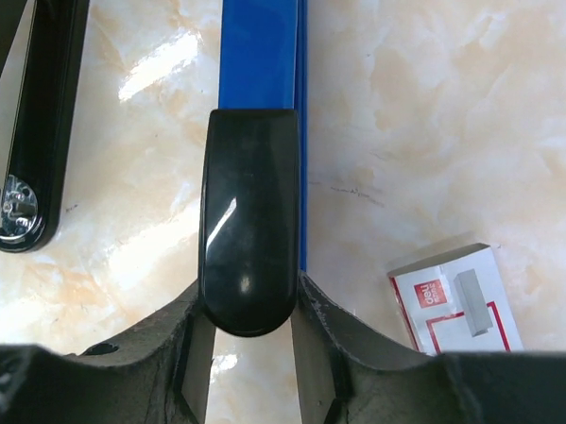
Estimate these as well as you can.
Operator: Does the red label lie left or right of the jaws?
Options: left | right
Robot: right
